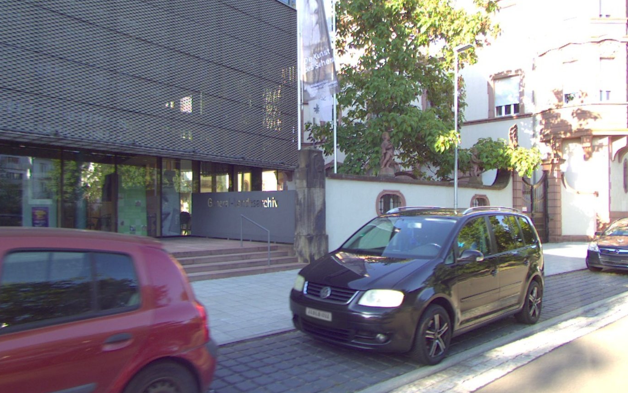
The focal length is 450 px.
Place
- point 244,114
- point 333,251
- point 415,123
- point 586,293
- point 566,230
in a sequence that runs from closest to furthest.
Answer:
point 333,251 → point 586,293 → point 415,123 → point 244,114 → point 566,230

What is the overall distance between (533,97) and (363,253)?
24.1m

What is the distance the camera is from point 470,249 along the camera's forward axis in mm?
5182

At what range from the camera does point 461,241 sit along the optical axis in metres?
6.28

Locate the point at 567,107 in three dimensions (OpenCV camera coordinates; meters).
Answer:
(12.98, -4.39, 24.14)

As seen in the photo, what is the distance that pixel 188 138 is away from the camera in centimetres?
1493

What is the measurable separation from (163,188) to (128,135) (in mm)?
2818

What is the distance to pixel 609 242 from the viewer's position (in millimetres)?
12307

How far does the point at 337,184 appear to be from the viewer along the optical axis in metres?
13.0

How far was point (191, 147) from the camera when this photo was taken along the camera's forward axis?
13611mm

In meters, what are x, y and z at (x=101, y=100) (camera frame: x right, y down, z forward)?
(-6.04, -2.62, 12.65)

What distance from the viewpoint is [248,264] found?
1090cm

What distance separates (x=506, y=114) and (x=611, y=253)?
15.9m

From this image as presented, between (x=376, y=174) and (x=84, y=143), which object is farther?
(x=376, y=174)

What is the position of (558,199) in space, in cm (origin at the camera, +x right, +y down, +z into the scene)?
(1190, 16, 2276)

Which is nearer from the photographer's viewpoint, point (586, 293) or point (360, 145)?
point (586, 293)

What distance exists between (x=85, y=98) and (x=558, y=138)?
2146cm

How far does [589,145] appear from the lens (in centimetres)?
2378

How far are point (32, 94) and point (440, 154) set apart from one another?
45.9 ft

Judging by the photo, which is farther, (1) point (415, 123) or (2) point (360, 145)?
(2) point (360, 145)

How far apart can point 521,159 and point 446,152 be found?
9.11ft

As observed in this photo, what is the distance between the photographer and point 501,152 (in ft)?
61.3

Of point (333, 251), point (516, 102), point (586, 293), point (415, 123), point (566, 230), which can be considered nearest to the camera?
point (333, 251)
